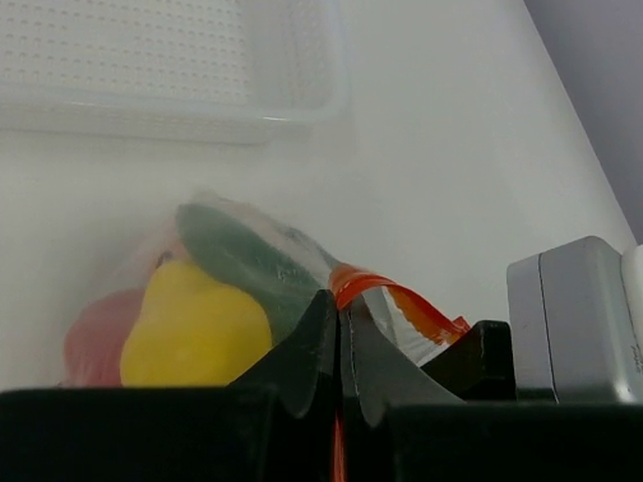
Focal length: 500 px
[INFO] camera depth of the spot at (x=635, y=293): 10cm
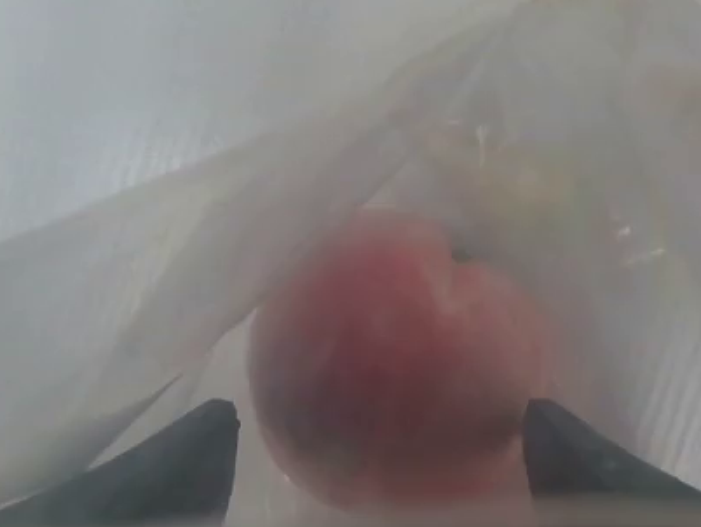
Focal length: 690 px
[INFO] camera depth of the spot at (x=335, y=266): 20cm
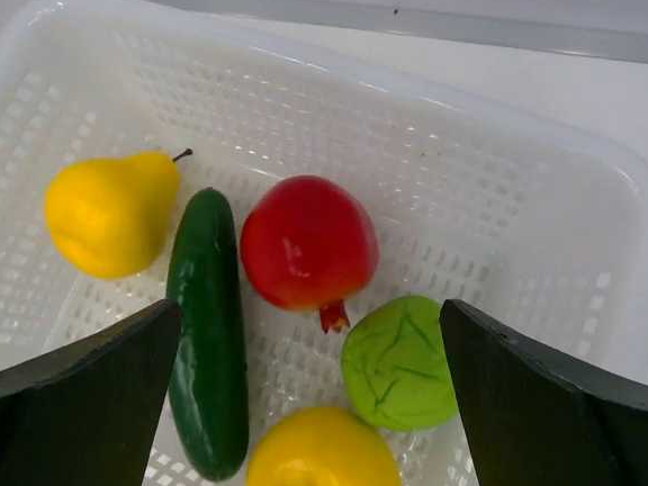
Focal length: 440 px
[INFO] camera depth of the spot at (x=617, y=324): 17cm
